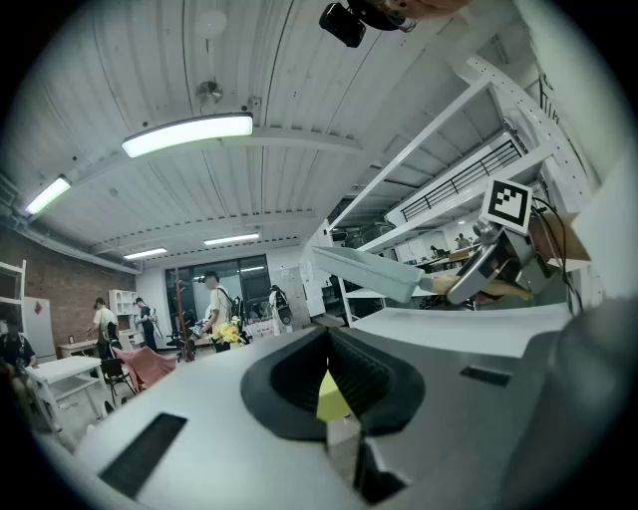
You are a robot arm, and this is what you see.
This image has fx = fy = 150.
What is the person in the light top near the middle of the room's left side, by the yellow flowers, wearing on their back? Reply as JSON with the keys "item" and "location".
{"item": "backpack", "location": "on the person's back"}

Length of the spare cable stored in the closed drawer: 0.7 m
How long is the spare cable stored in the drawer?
The spare cable is 0.7 m long.

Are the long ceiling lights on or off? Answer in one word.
On

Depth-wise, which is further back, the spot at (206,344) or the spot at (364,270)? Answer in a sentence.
Between the spot at (206,344) and the spot at (364,270), the more distant from the lens is the spot at (206,344).

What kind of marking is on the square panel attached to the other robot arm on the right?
It has a black-and-white square marker pattern, like a fiducial tag.

